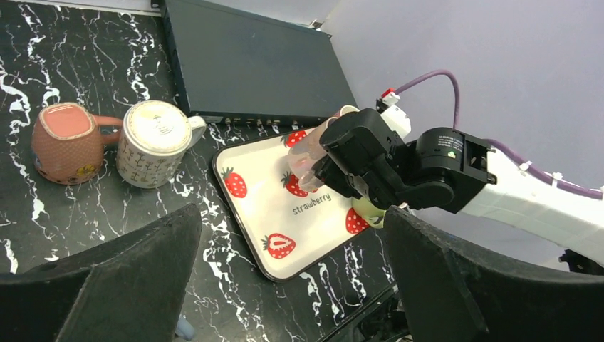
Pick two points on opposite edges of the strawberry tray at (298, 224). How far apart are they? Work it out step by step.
Actual size ≈ 26.5 cm
Edge pixels: (252, 141), (321, 259)
Size in the image = √((321 - 252)² + (259 - 141)²) = 137 px
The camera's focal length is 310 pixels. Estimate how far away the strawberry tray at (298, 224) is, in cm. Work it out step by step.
Distance from the camera = focal length · actual size / size in the image = 310 · 26.5 / 137 = 60.0 cm
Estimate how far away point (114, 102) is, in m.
0.509
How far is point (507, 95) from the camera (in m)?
0.640
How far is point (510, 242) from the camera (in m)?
0.703
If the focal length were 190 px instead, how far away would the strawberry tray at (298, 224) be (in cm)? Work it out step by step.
Distance from the camera = focal length · actual size / size in the image = 190 · 26.5 / 137 = 36.8 cm
